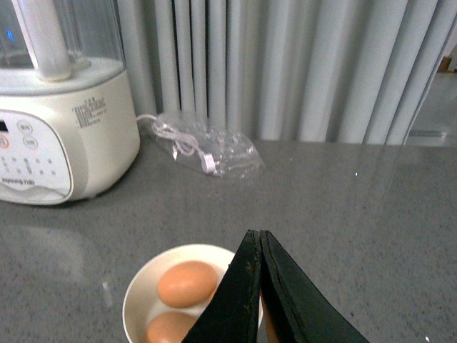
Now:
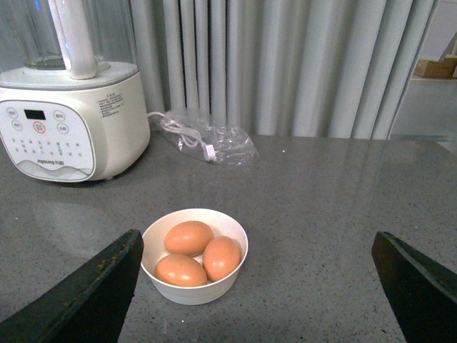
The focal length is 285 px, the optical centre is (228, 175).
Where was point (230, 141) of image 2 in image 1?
[232, 150]
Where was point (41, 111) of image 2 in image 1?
[3, 122]
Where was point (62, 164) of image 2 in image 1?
[32, 184]
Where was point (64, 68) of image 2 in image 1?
[32, 66]
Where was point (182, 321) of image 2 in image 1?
out of view
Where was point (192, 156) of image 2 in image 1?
[188, 167]
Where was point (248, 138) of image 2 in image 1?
[252, 147]
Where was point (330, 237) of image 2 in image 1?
[356, 273]
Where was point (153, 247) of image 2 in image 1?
[143, 298]
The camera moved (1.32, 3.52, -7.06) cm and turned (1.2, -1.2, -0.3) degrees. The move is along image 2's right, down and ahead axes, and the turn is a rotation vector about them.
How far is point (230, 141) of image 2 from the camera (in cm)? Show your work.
In image 1: (232, 150)
Lens distortion: small
Without the rotation = (232, 150) rotated by (-1.2, 1.2, 0.3) degrees = (238, 156)
Shift in y = 156 - 141 = 15 px
Pixels from centre = 156 - 175 = -19 px
Depth = (focal length * move down - pixels from centre * move ahead) / shift = (285 * 3.52 - (-19) * (-7.06)) / 15 = (1003.2 - 134.14) / 15 = 869.06 / 15 = 57.9 cm
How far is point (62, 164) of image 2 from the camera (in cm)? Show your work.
In image 1: (32, 184)
Lens distortion: small
Without the rotation = (32, 184) rotated by (-1.2, 1.2, 0.3) degrees = (40, 189)
Shift in y = 189 - 164 = 25 px
Pixels from centre = 189 - 175 = 14 px
Depth = (focal length * move down - pixels from centre * move ahead) / shift = (285 * 3.52 - 14 * (-7.06)) / 25 = (1003.2 - (-98.84)) / 25 = 1102.04 / 25 = 44.1 cm
